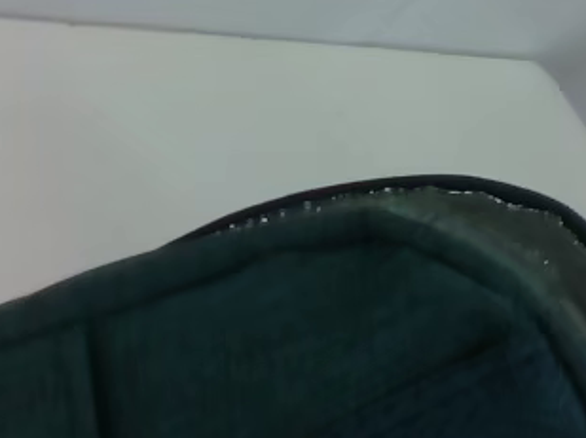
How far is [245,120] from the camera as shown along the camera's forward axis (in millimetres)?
599

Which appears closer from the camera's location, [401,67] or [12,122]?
[12,122]

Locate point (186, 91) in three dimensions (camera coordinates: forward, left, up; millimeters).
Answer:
(577, 53, 64)

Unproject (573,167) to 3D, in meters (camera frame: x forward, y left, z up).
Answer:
(0.876, -0.213, 0.039)

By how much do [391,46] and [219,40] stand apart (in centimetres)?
17.0

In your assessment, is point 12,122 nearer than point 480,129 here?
Yes

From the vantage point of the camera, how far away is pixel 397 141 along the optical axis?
27.65 inches

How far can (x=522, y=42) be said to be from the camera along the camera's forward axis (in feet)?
2.83

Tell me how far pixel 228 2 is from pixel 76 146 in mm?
136

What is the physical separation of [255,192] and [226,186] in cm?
1.9

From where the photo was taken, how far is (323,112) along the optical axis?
0.66 m

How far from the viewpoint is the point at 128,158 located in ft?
1.71

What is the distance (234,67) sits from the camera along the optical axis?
2.029 feet

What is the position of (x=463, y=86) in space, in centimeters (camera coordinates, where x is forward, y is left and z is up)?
(81.1, -12.0, 9.4)

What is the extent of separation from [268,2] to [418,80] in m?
0.18

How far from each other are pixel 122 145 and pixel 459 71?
365mm

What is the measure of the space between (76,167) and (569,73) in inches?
23.53

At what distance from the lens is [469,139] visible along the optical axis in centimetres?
77.3

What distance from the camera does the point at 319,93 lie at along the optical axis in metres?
0.67

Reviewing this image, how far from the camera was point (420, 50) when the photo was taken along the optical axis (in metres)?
0.78

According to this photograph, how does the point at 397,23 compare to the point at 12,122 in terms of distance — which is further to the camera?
the point at 397,23
